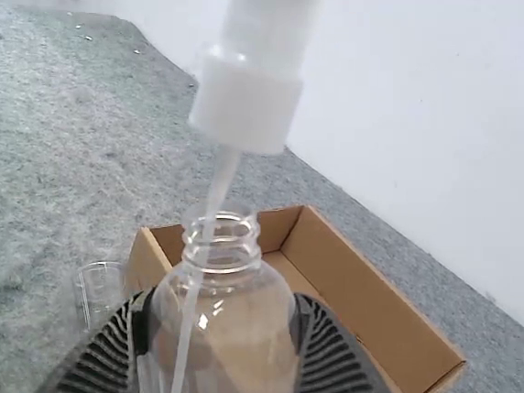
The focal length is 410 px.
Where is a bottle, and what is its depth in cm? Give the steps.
Location: (243, 359)
Endpoints: (149, 320), (294, 320)
Size in pixels = 294 - 149 = 145 px
True size ≈ 4.1 cm
Distance = focal length * true size / size in pixels = 410 * 4.1 / 145 = 11.6 cm
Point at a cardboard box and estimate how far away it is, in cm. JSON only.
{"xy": [418, 363], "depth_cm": 28.3}
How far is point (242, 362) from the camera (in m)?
0.105
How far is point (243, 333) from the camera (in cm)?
10.6
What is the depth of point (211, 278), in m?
0.109
